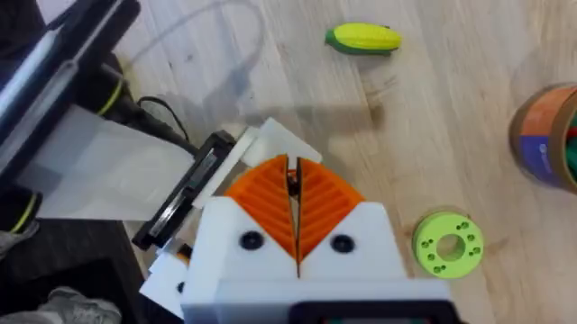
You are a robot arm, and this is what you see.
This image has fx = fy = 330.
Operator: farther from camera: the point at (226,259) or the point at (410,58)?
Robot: the point at (410,58)
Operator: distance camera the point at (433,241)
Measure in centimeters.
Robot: 43cm
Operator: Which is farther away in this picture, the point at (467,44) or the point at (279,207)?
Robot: the point at (467,44)
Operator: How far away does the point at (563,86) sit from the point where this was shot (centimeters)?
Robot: 38cm
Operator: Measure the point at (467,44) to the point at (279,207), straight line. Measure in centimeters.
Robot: 38cm
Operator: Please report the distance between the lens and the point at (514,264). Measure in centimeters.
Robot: 45cm
